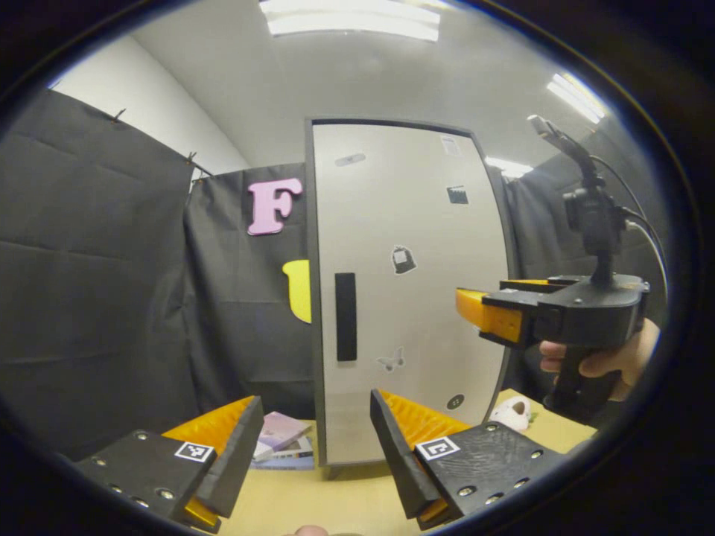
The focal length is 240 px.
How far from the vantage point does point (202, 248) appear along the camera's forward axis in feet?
3.171

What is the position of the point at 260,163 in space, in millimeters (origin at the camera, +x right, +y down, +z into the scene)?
(-1238, -1631, 2741)

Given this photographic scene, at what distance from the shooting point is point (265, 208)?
3.656 feet

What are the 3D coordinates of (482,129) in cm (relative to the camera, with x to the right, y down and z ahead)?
(143.6, -163.2, 186.9)

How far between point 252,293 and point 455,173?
3.070ft

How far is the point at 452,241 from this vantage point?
427mm

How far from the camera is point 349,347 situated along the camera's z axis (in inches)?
14.95

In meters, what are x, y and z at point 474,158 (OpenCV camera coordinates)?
(0.294, -0.289, 0.464)

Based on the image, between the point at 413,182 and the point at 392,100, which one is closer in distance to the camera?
the point at 413,182

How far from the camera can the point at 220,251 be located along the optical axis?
3.287ft

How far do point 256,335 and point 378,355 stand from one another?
748 mm

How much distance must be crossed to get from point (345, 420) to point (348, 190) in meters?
0.488

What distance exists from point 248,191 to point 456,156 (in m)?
1.061

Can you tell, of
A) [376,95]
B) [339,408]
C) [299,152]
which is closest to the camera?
[339,408]

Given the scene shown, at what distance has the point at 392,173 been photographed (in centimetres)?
42.8

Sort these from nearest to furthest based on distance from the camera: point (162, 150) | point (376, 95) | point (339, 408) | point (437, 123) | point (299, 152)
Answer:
point (339, 408) → point (437, 123) → point (162, 150) → point (376, 95) → point (299, 152)

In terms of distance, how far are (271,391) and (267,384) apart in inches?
1.87

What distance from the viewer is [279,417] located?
66.4 centimetres

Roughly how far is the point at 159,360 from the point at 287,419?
1.993 feet

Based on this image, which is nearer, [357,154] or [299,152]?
[357,154]

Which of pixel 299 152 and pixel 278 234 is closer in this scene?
pixel 278 234

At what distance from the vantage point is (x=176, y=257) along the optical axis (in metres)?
0.892

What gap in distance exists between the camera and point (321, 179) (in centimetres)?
40.8
